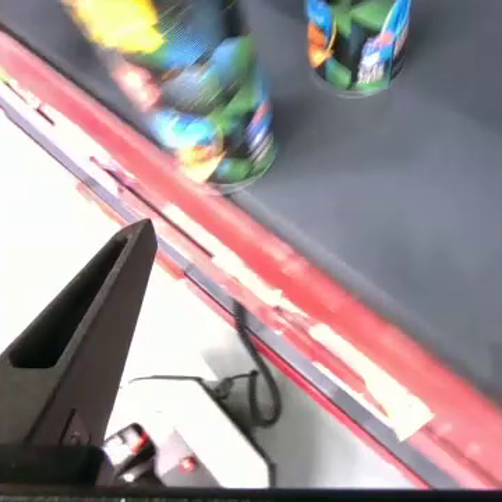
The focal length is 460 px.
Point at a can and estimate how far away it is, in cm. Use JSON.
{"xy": [359, 28], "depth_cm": 25.7}
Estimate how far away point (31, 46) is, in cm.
37.3
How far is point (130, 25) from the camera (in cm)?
16.4
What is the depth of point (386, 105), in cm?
30.6
